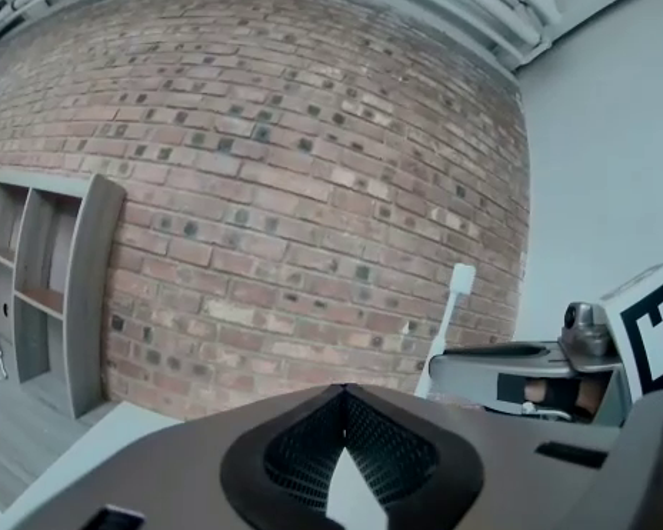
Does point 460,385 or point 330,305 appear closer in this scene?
point 460,385

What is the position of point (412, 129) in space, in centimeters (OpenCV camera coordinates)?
(25.1, -43.9, 60.8)

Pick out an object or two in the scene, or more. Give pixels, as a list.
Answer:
- toothbrush [455,296]

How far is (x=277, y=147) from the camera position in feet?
1.725

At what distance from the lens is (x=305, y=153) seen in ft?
1.768

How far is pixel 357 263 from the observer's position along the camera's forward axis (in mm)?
555

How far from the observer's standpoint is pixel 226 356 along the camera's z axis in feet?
1.572

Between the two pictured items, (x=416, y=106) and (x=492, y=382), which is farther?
(x=416, y=106)

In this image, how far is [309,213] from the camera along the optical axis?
53.5cm

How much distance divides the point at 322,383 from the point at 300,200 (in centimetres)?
47.9

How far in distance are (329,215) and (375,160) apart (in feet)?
0.702

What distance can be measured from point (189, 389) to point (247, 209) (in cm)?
48.7

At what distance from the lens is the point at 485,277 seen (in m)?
0.643

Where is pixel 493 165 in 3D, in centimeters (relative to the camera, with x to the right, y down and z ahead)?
(61.9, -40.3, 67.9)

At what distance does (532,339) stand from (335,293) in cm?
77.4

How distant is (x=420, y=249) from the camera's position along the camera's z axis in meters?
0.594

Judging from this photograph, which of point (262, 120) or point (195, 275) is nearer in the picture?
point (195, 275)

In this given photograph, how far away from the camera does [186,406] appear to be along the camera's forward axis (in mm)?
446
